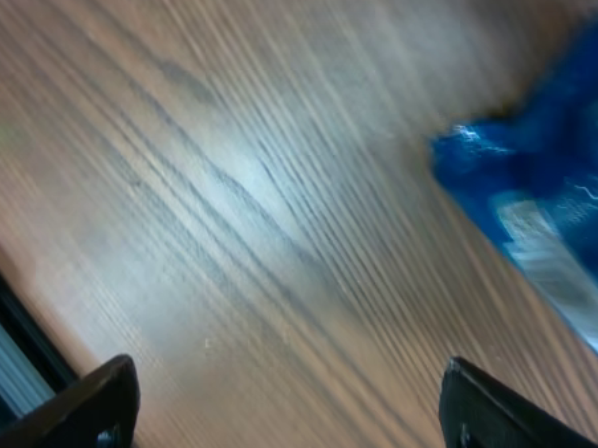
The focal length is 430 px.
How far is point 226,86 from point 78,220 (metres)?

~0.120 m.

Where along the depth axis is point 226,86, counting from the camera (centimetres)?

~15.3 cm.

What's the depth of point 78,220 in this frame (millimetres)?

~220 mm.

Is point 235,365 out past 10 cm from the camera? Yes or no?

Yes.

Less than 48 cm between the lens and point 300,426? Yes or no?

Yes.

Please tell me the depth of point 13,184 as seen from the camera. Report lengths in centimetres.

~23.0 cm.

